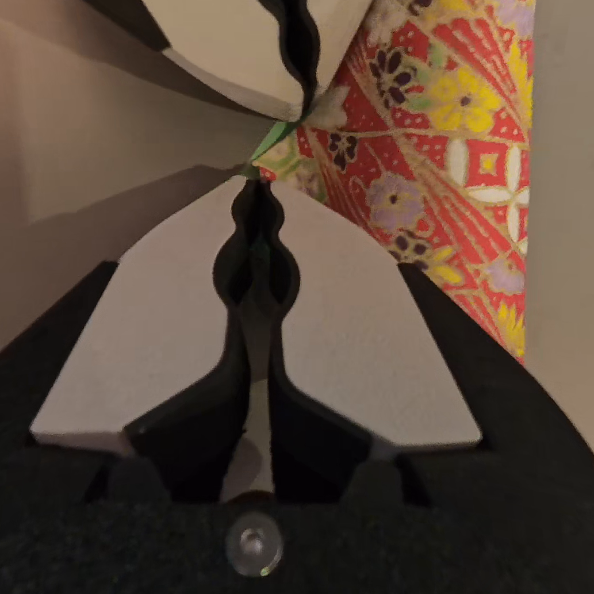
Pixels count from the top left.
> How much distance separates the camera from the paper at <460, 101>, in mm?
101 millimeters
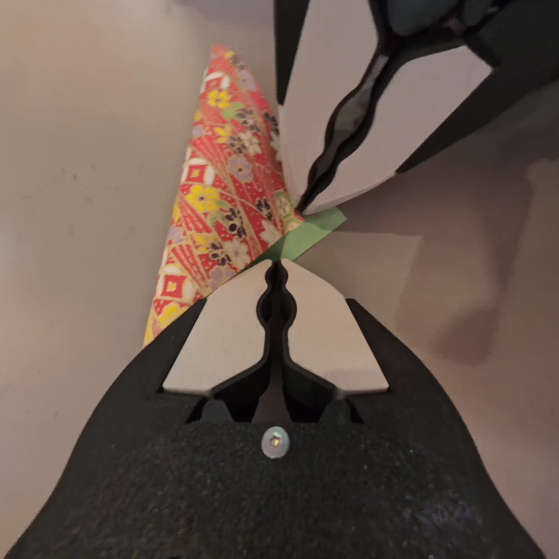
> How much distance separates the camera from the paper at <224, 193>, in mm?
115 millimeters
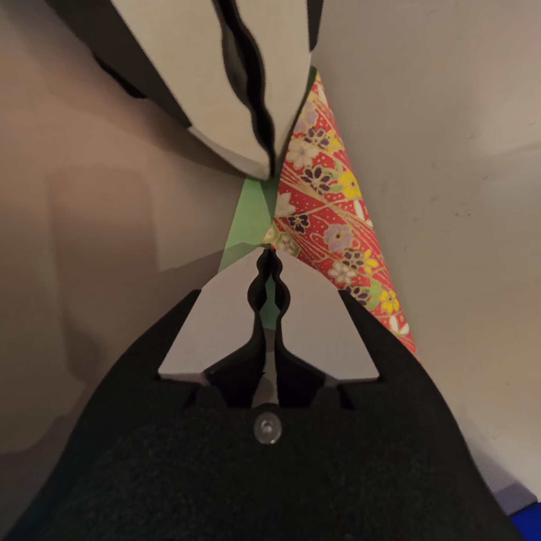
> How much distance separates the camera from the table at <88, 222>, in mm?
126 millimeters
